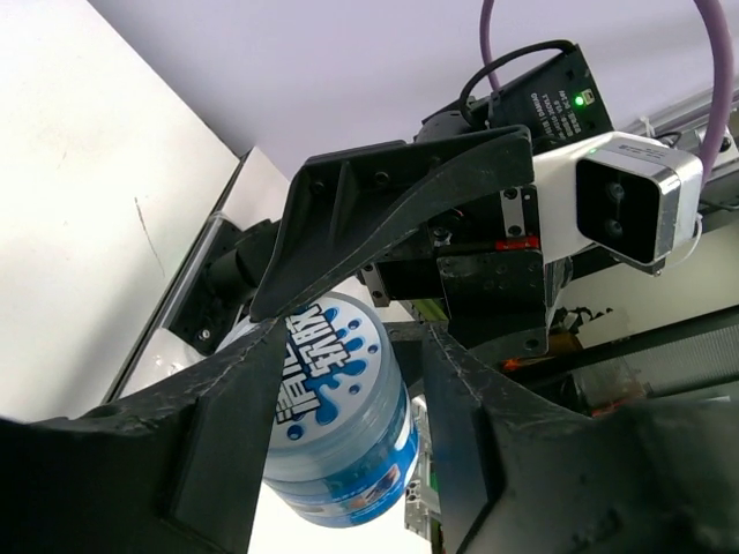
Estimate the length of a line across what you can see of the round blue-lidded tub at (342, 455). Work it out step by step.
Actual size ~ 8.6 cm
Opposite edges: (331, 527), (364, 304)
Apparent size = sqrt((364 - 331)**2 + (527 - 304)**2) = 225 px
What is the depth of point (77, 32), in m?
0.55
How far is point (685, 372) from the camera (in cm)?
385.1
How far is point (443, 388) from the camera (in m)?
0.11
